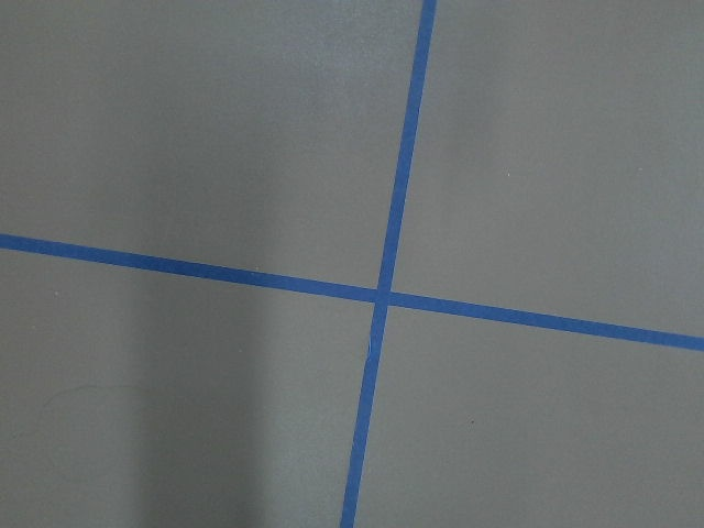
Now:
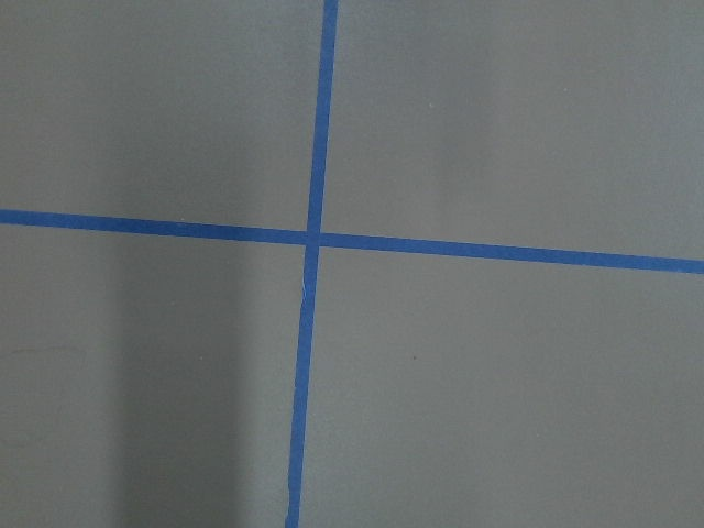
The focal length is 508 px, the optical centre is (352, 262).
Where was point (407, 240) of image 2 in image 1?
[474, 305]
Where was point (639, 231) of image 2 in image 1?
[700, 313]
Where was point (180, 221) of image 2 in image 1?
[254, 271]
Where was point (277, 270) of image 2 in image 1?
[345, 326]
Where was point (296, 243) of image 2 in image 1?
[366, 300]
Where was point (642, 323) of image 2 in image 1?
[697, 404]
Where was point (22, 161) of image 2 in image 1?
[104, 200]
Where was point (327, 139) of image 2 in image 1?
[404, 200]
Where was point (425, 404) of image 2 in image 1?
[479, 469]
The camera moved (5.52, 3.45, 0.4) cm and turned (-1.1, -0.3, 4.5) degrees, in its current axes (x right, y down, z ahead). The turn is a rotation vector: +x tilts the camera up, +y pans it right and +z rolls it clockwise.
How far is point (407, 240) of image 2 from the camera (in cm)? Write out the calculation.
Match in image 1: (474, 305)
Lens distortion: small
Without the rotation = (474, 305) rotated by (1.1, 0.3, -4.5) degrees = (479, 285)
Parallax in x = 479 - 407 = 72 px
Pixels from centre = 479 - 352 = 127 px
Depth = (focal length * move right - pixels from centre * move ahead) / parallax = (508 * 5.52 - 127 * 0.4) / 72 = (2804.16 - 50.8) / 72 = 2753.36 / 72 = 38.2 cm
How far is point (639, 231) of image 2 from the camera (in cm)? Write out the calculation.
Match in image 1: (700, 313)
Lens distortion: small
Without the rotation = (700, 313) rotated by (1.1, 0.3, -4.5) degrees = (706, 276)
Parallax in x = 706 - 639 = 67 px
Pixels from centre = 706 - 352 = 354 px
Depth = (focal length * move right - pixels from centre * move ahead) / parallax = (508 * 5.52 - 354 * 0.4) / 67 = (2804.16 - 141.6) / 67 = 2662.56 / 67 = 39.7 cm
